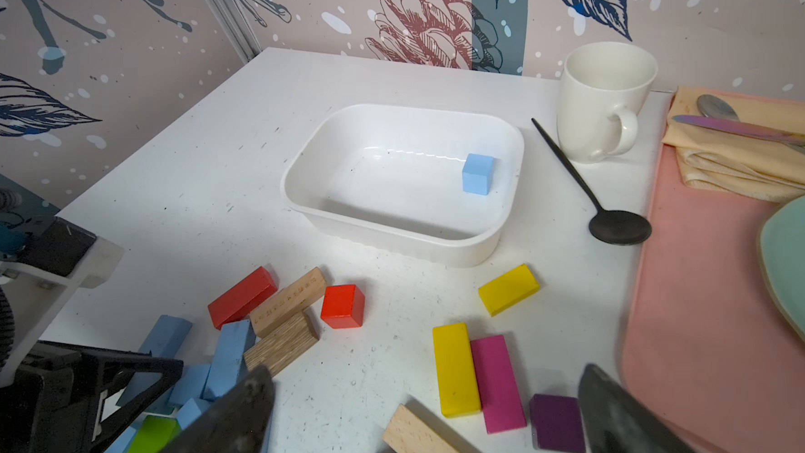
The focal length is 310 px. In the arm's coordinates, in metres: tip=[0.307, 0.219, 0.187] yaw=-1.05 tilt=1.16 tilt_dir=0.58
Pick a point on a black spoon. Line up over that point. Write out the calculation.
Black spoon: at (618, 227)
Where the gripper would land: (457, 439)
Offset right in the picture ~ 0.161 m
Offset up in the picture ~ 0.150 m
Picture right, in the arm's axes = (cos(yaw), sin(yaw)) = (cos(-1.05), sin(-1.05)) = (0.498, -0.867)
Picture up, in the arm's axes = (-sin(yaw), cos(yaw)) = (0.867, 0.498)
Move = offset right * picture right + offset up * picture up = 0.161 * (0.498, -0.867) + 0.150 * (0.867, 0.498) = (0.210, -0.065) m
Target = tip + move = (0.307, 0.219) + (0.210, -0.065) = (0.517, 0.154) m
Distance to move = sqrt(0.210**2 + (-0.065)**2) = 0.220 m
Lined up to begin with (within 0.02 m)? 0.220 >= 0.02, so no
